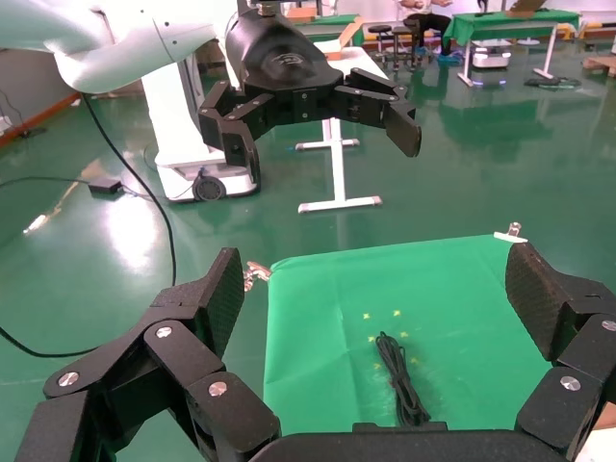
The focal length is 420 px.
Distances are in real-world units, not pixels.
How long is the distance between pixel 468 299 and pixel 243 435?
2.631 feet

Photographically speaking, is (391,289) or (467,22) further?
(467,22)

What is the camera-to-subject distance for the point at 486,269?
86.6 centimetres

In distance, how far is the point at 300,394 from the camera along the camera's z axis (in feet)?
2.18

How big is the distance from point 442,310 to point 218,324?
72.8cm

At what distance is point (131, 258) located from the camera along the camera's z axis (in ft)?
4.28

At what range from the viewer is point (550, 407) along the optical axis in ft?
0.23

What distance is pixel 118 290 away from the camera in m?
1.17

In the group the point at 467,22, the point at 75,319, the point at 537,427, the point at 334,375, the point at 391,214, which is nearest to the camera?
the point at 537,427

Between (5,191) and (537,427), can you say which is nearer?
(537,427)

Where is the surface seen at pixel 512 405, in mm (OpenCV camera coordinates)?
(309, 265, 603)

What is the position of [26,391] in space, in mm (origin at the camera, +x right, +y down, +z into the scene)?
(-517, 296, 816)

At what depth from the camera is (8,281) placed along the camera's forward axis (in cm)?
125.7

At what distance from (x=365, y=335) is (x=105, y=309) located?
2.316 feet

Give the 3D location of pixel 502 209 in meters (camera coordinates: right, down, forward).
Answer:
(0.654, -0.073, 1.354)

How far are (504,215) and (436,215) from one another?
0.724 feet

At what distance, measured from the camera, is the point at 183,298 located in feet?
0.39

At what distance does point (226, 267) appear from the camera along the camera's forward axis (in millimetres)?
133

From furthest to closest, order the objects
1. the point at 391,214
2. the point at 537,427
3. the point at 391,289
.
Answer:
the point at 391,214
the point at 391,289
the point at 537,427

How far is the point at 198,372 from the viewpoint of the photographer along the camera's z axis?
8.9 cm

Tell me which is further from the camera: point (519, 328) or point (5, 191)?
point (5, 191)

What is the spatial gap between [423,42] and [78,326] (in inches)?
129.87

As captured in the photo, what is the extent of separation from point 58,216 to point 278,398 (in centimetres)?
131.0
